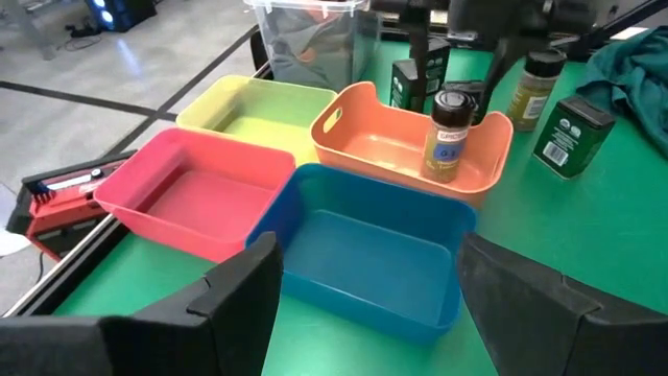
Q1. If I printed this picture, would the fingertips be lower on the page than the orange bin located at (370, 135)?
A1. Yes.

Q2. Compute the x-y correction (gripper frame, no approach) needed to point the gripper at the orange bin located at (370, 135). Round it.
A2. Move the gripper 4 centimeters right and 4 centimeters down.

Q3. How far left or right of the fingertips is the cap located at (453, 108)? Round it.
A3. Something like 11 centimeters right.

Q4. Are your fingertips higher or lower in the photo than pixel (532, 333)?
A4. The fingertips are higher in the photo.

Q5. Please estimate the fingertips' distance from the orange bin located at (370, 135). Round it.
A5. Estimated at 39 centimeters.

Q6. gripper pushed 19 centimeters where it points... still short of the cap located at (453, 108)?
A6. Yes

